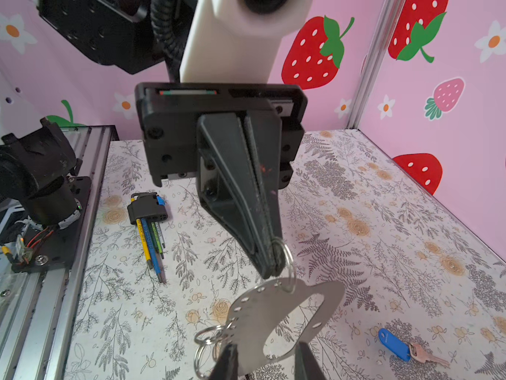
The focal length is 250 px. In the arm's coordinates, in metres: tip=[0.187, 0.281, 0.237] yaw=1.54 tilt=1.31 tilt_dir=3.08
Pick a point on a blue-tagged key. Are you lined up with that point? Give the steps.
Blue-tagged key: pixel (393, 345)
Spot straight below the gripper: below the picture
Offset right in the picture ≈ 0.203 m
Offset up in the picture ≈ 0.101 m
Picture right, in the arm's axes = (cos(yaw), sin(yaw)) = (cos(1.54), sin(1.54)) = (0.031, 1.000)
Picture up, in the arm's axes = (-sin(yaw), cos(yaw)) = (-1.000, 0.031)
Move = offset right × picture right + offset up × picture up = 0.203 × (0.031, 1.000) + 0.101 × (-1.000, 0.031) = (-0.095, 0.206) m
Goal = tip + move = (0.187, 0.281) + (-0.095, 0.206) = (0.092, 0.487) m
Length of the move = √((-0.095)² + 0.206²) = 0.227 m
Lined up (within 0.02 m)? 0.227 ≥ 0.02, so no
